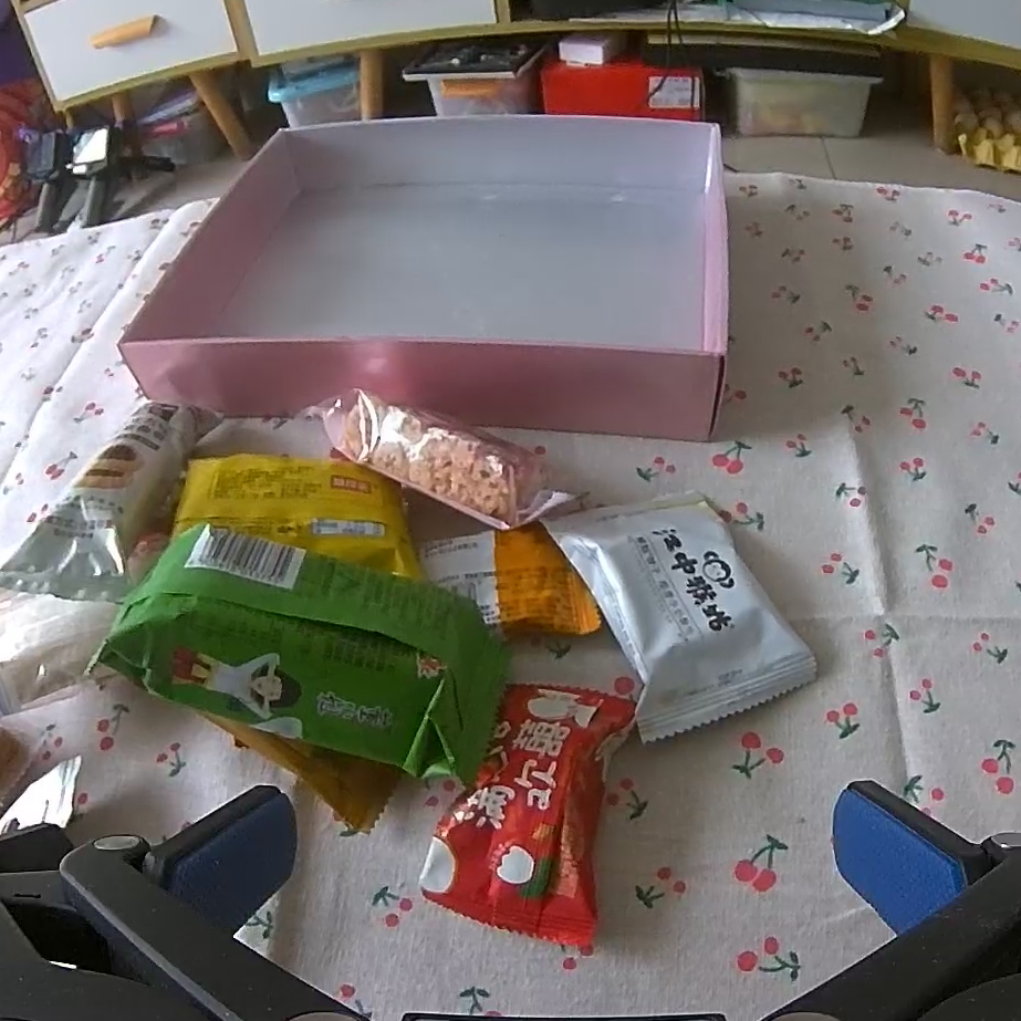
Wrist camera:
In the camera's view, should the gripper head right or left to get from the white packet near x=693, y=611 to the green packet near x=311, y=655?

left

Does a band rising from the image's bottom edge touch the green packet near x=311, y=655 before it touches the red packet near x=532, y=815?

no

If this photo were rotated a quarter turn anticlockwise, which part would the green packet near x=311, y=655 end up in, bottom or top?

bottom

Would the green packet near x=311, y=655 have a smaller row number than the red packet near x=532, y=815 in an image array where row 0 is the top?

yes

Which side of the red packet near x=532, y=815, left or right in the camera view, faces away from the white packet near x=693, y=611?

left

